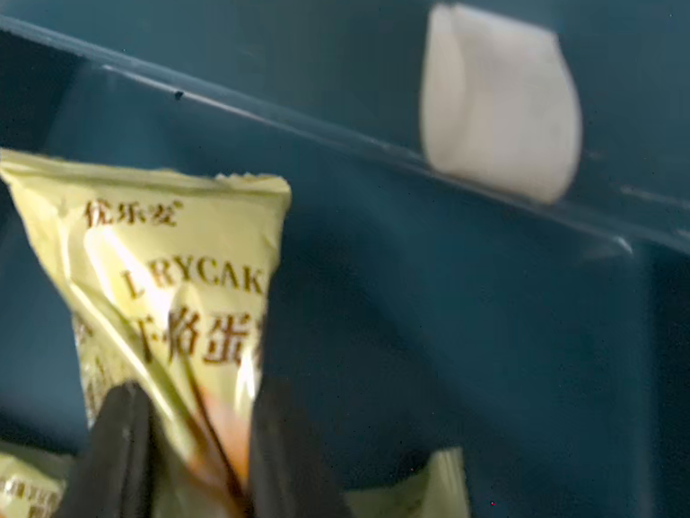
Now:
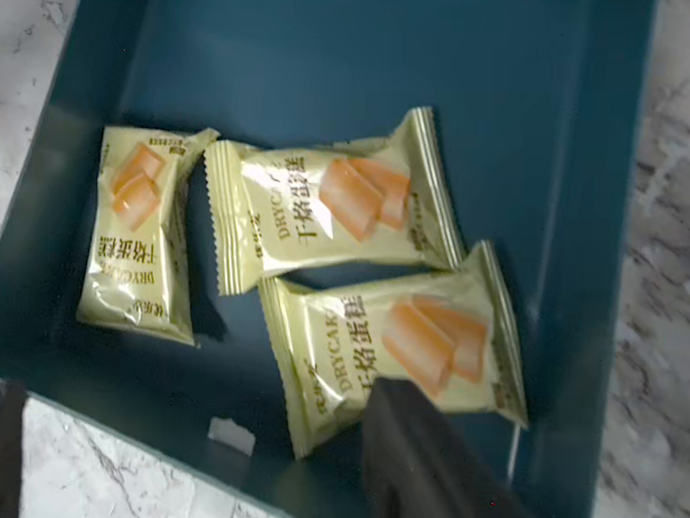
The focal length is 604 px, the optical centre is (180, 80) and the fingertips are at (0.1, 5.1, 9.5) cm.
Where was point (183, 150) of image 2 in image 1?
[52, 517]
